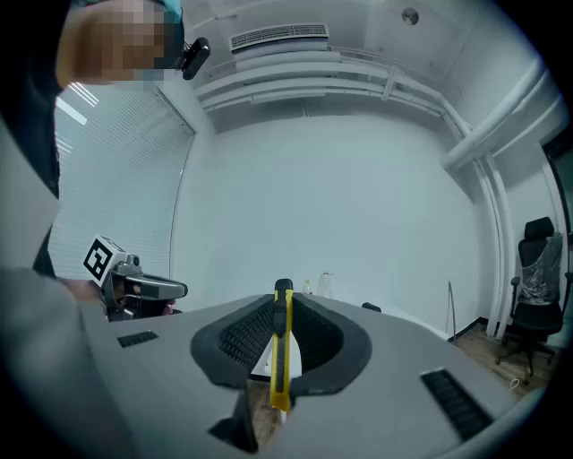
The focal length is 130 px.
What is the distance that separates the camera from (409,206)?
979mm

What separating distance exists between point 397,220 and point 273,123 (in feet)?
5.263

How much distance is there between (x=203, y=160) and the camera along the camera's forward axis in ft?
4.065

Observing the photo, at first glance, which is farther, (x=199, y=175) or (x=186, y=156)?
(x=199, y=175)

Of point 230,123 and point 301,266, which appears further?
point 230,123

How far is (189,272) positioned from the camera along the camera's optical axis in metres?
0.997

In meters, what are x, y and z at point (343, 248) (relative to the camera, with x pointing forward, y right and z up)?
(0.990, 0.436, -0.170)

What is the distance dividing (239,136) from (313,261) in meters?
1.528

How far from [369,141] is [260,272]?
1651 mm

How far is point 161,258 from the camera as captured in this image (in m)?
0.769

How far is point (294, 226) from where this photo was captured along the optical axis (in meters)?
1.068

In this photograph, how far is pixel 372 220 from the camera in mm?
1002

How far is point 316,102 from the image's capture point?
1336 millimetres

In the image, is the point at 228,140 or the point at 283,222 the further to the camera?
the point at 228,140

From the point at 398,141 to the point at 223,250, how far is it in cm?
215.4

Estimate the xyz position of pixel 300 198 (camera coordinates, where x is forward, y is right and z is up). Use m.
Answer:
(1.106, 0.113, 0.234)

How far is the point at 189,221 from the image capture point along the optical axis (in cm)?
106.5
